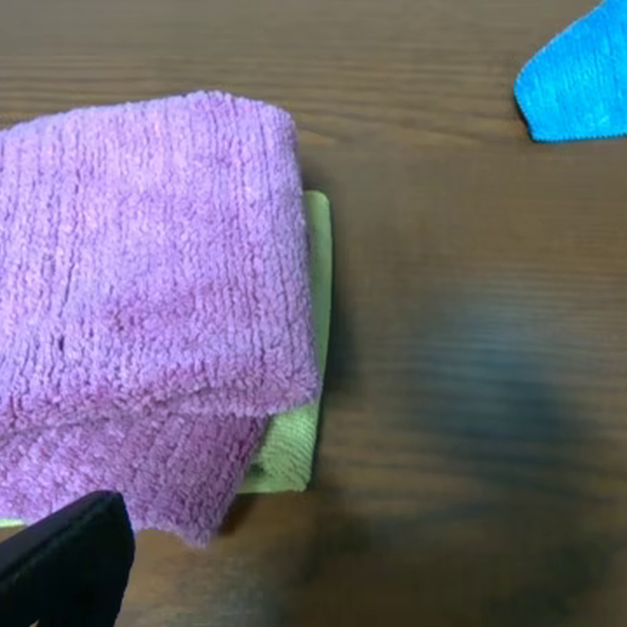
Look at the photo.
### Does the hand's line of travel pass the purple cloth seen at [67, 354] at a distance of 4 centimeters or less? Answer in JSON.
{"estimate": false}

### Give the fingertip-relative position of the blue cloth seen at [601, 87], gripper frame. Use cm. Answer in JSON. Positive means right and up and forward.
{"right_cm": 11.5, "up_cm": 5.0, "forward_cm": 24.2}

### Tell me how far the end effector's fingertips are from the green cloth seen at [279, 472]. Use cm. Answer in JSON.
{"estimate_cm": 9.9}

